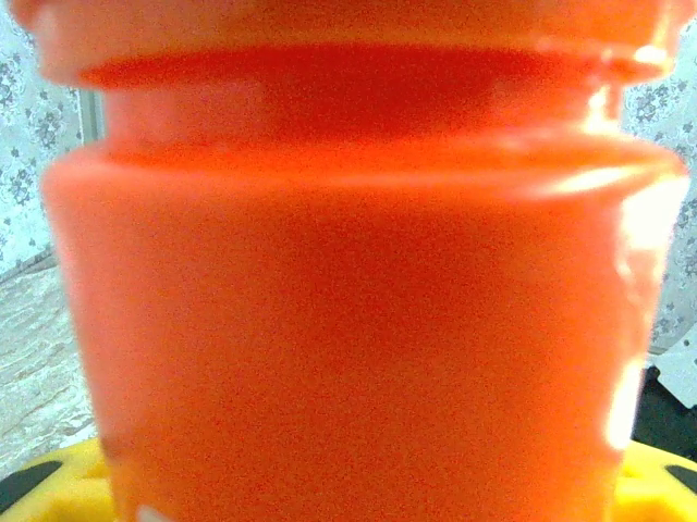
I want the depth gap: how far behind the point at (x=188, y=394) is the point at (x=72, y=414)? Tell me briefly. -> 35.2 centimetres, approximately.
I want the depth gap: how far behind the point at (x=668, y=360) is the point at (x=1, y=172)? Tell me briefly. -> 15.5 centimetres, approximately.
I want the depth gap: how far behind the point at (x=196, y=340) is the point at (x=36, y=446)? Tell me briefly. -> 32.1 centimetres, approximately.
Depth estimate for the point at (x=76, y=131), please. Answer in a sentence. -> I'd estimate 63.4 centimetres.
